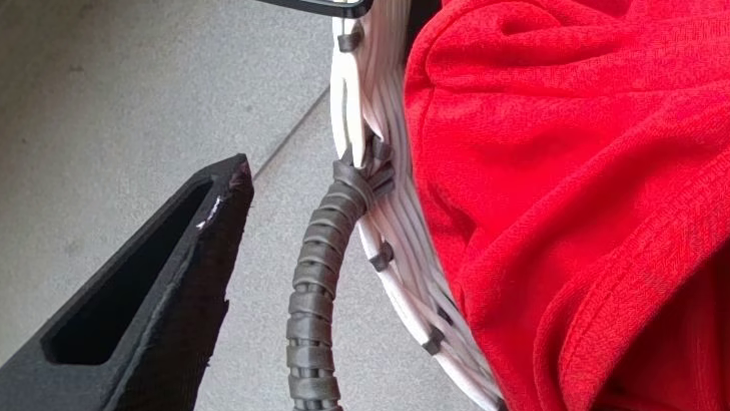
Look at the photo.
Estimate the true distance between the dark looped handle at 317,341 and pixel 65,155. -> ~49.1 centimeters
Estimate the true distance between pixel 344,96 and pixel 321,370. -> ~9.3 centimeters
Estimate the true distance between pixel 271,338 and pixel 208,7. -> ~29.9 centimeters
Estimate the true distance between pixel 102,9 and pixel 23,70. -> ~8.7 centimeters
